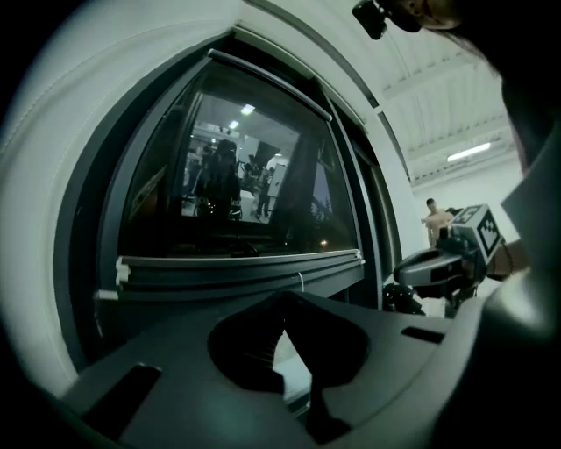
the grey rail seen at <237, 260> observed depth (centimetres): 22
line length the spot at pixel <361, 118> to the grey rail seen at <237, 260> (centimetres): 184
the spot at pixel <240, 293> range from camera (centimetres): 20
farther target (the spot at pixel <328, 128>, the spot at pixel <166, 209>): spot at pixel <328, 128>
